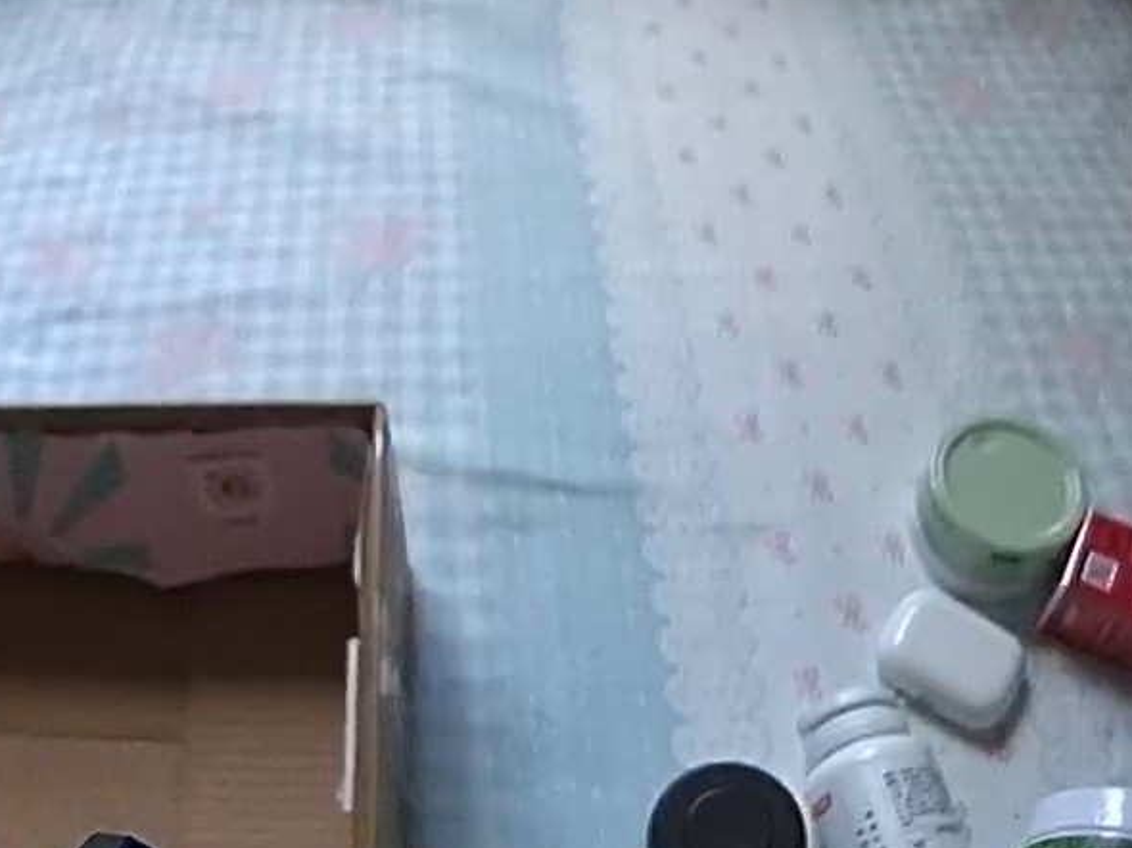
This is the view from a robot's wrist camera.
Prompt: If an outpainting tool extended the scene outward past the black-lidded jar at pixel (724, 845), away from the white pill bottle at pixel (895, 839), which border would grow, right or left?
Response: left

Prompt: After a left-right flip of the picture, where would the white pill bottle at pixel (895, 839) sit relative to the black-lidded jar at pixel (724, 845): right or left?
Response: left

Prompt: Nudging the small white case at pixel (948, 662) so it sits nearer the image's vertical centre line means moving it which way, right or left?
Response: left

Prompt: Starting from the centre of the picture, which direction leads away from the pale green jar at pixel (1000, 490), left or right?
Response: left

